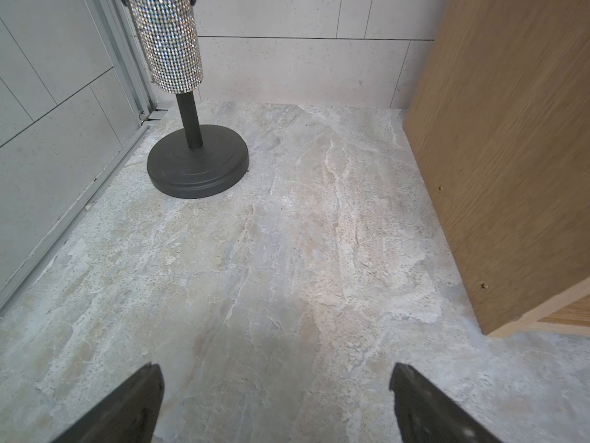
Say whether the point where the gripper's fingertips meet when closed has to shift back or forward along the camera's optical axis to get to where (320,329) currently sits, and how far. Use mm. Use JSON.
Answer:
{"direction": "forward", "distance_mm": 74}

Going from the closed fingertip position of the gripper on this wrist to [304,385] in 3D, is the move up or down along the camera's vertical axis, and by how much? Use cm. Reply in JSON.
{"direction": "down", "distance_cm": 3.9}

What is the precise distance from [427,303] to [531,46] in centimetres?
15.7

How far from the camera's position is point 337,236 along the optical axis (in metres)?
0.217

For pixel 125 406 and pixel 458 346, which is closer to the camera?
pixel 125 406

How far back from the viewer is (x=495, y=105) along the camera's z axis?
0.180 m

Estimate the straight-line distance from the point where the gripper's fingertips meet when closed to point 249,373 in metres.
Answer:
0.069

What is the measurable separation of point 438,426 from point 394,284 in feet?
0.423

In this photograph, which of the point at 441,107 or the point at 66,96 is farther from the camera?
the point at 66,96

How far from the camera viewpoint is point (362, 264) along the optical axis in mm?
201

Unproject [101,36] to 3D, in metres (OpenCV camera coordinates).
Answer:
(-0.256, -0.229, 0.319)

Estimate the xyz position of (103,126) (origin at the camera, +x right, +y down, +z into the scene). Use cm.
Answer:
(-26.5, -12.2, 32.8)

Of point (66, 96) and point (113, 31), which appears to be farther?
point (113, 31)

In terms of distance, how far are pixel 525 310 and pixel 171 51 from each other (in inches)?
10.33

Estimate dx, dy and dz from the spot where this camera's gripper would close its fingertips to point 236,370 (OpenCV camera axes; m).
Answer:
(-0.030, 0.033, 0.056)

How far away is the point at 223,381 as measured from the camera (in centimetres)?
14.5

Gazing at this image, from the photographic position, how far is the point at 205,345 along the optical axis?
15.7 cm

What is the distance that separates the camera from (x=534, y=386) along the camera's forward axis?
153 mm

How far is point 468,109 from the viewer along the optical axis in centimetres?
20.9

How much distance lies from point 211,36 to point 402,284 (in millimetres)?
371

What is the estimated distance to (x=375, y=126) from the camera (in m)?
0.334

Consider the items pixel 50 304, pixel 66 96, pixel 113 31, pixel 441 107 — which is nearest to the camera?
pixel 50 304

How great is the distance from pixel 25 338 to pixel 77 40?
320mm

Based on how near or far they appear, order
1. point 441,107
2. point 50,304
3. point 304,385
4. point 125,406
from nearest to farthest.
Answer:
point 125,406 → point 304,385 → point 50,304 → point 441,107

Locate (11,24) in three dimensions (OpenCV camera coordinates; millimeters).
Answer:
(-272, -177, 226)

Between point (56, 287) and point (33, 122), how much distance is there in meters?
0.185

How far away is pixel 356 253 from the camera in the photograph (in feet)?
0.680
